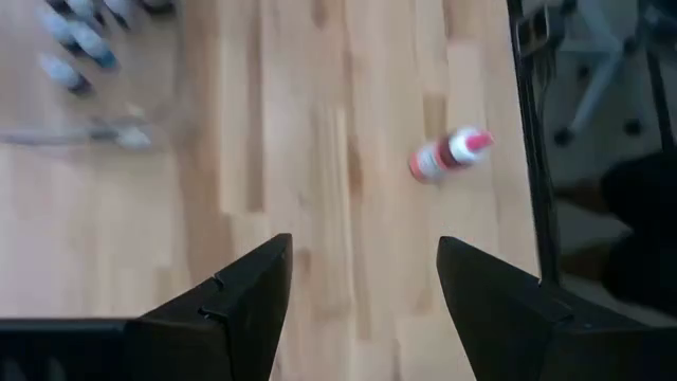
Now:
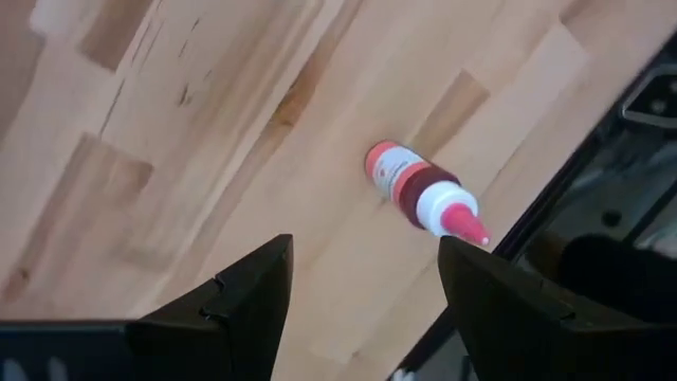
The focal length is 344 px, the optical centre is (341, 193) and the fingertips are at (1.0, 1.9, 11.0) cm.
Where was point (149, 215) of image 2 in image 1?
[322, 282]
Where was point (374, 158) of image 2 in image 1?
[415, 164]
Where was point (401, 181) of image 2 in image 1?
[437, 157]
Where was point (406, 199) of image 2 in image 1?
[446, 160]
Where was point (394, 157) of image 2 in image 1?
[424, 153]
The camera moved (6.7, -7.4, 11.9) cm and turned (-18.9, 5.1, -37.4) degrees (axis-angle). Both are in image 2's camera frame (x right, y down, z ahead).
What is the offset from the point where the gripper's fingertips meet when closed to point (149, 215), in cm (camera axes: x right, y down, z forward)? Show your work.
In image 1: (322, 282)
Lens distortion: small
Without the rotation = (322, 282) rotated by (18.9, -5.1, 37.4) degrees = (279, 135)
Parallax in x = 279 - 149 = 130 px
Pixels from centre = 279 - 341 = -62 px
Depth = (focal length * move right - pixels from centre * move ahead) / parallax = (344 * 6.7 - (-62) * 11.9) / 130 = (2304.8 - (-737.8)) / 130 = 3042.6 / 130 = 23.4 cm
Right of the camera = (x - centre x) * depth / focal length = (149 - 341) * 23.4 / 344 = -13.1 cm
Down from the camera = (y - centre y) * depth / focal length = (215 - 193) * 23.4 / 344 = 1.5 cm
Offset = (right, down, depth) - fingertips = (-13.1, 1.5, 23.4) - (1.0, 1.9, 11.0) = (-14.1, -0.4, 12.4) cm
Is that point where the fingertips would close? no
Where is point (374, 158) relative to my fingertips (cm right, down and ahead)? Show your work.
In image 1: (415, 164)
Lens distortion: small
Without the rotation = (415, 164) rotated by (18.9, -5.1, 37.4) degrees = (428, 98)
Parallax in y = 98 - 158 = -60 px
Pixels from centre = 98 - 193 = -95 px
Depth = (focal length * move down - pixels from centre * move ahead) / parallax = (344 * (-7.4) - (-95) * 11.9) / (-60) = (-2545.6 - (-1130.5)) / (-60) = -1415.1 / (-60) = 23.6 cm
Right of the camera = (x - centre x) * depth / focal length = (374 - 341) * 23.6 / 344 = 2.3 cm
Down from the camera = (y - centre y) * depth / focal length = (158 - 193) * 23.6 / 344 = -2.4 cm
Offset = (right, down, depth) - fingertips = (2.3, -2.4, 23.6) - (1.0, 1.9, 11.0) = (1.3, -4.3, 12.6) cm
Is that point where the fingertips would close? no
